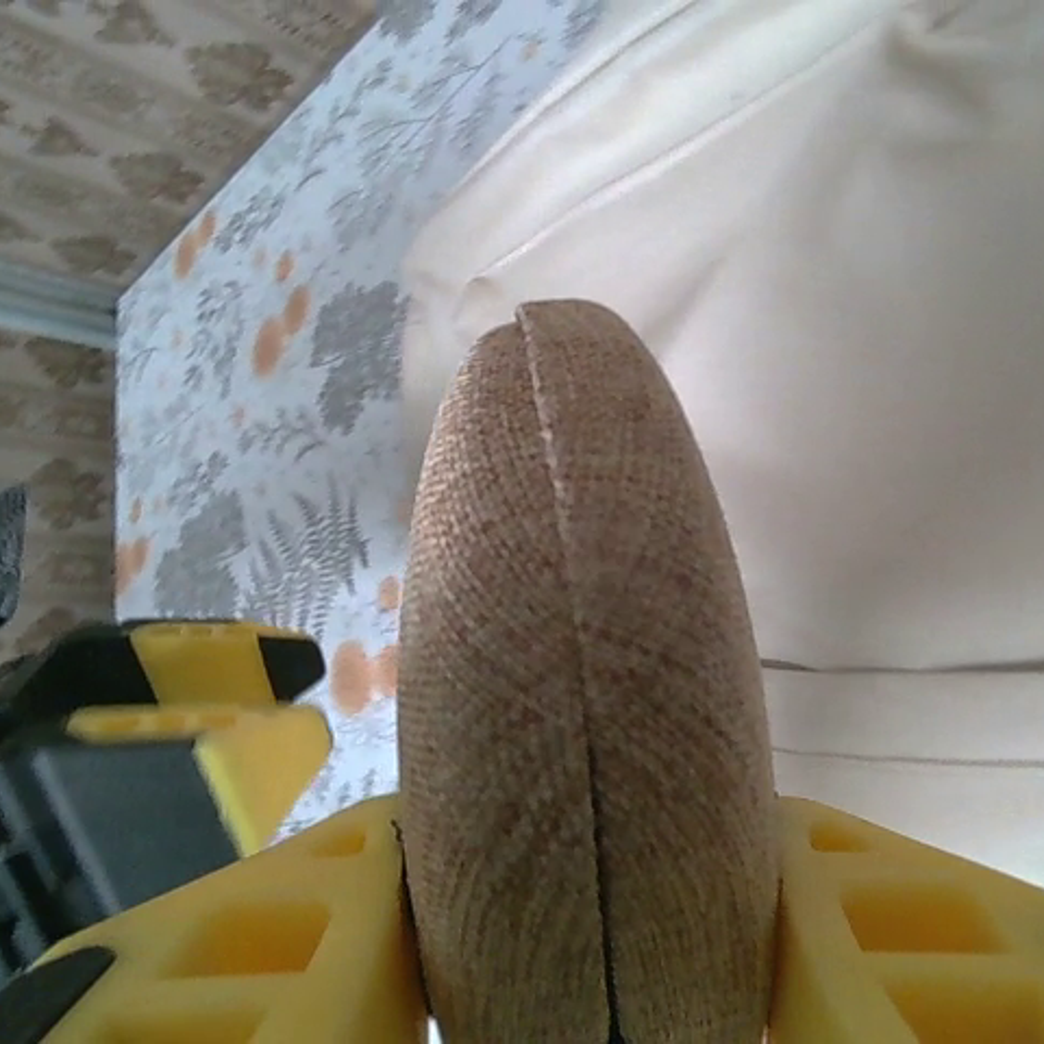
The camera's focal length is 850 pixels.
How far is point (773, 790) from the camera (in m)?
0.07
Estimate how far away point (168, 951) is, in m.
0.06
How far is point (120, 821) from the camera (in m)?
0.20
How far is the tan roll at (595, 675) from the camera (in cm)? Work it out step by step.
Real size ≈ 2.9 cm
Edge pixels: (398, 690), (758, 664)
Apparent size = √((758 - 398)² + (690 - 664)²) = 361 px
Distance from the camera = focal length · real size / apparent size = 850 · 2.9 / 361 = 6.8 cm
